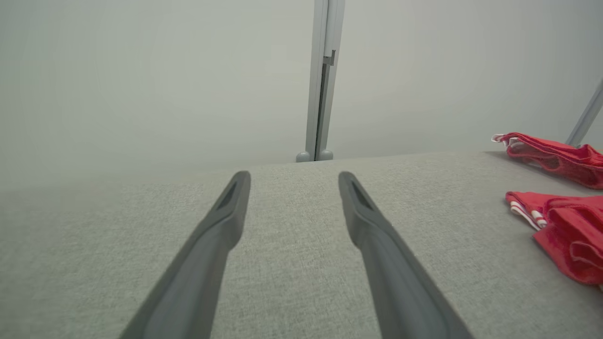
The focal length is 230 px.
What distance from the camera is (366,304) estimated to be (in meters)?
0.155

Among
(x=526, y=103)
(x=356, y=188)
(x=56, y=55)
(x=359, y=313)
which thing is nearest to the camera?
(x=356, y=188)

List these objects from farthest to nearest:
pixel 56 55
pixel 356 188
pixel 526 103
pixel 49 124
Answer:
pixel 526 103 > pixel 49 124 > pixel 56 55 > pixel 356 188

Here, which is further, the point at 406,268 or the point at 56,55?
the point at 56,55

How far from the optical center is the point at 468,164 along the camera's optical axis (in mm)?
354

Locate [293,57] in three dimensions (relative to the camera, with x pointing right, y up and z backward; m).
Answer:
(-0.016, 0.243, -0.540)

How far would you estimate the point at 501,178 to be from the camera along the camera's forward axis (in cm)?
31.5

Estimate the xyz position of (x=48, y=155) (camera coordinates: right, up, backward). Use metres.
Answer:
(-0.599, 0.014, -0.523)

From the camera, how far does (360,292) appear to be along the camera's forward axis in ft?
0.533

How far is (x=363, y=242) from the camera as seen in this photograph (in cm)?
7.6

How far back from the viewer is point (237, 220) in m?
0.081

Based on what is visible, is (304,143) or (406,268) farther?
(304,143)

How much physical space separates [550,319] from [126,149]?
0.739 meters

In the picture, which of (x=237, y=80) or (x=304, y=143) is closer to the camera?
(x=237, y=80)

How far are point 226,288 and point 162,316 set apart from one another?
12.7 cm

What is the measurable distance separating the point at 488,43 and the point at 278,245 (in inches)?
31.52

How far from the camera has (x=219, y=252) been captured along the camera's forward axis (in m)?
0.071

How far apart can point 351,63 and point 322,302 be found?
0.556m

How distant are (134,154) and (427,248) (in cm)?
64.6

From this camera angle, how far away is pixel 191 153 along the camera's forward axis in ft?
1.950

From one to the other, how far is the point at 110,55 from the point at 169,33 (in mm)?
130

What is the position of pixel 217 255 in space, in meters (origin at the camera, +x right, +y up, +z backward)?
(-0.025, -0.029, -0.070)

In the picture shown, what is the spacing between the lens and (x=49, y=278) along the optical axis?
164mm
